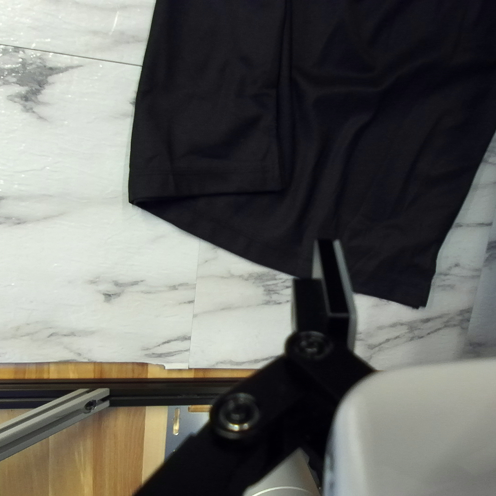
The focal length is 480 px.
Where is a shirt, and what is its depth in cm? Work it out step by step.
Location: (384, 138)
Edges: (142, 64), (483, 154)
Size in the image = √((483 - 142)² + (154 - 64)²) = 353 px
Actual size ≈ 33.6 cm
Depth = focal length × actual size / size in the image = 480 × 33.6 / 353 = 45.7 cm
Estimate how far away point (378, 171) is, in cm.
47.1
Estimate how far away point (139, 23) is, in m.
0.395
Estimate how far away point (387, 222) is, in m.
0.486
